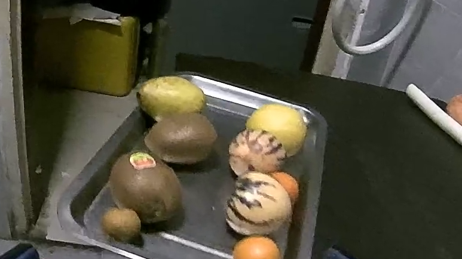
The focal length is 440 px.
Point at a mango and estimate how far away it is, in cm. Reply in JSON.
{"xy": [171, 96], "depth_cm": 44.3}
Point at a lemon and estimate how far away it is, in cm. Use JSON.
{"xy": [277, 128], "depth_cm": 43.3}
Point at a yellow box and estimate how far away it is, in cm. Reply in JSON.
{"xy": [89, 53], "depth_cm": 180.3}
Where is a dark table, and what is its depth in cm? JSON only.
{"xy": [406, 205], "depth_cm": 43.1}
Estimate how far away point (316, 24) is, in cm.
98.9
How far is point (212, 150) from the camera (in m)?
0.423
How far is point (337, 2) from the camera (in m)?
0.716
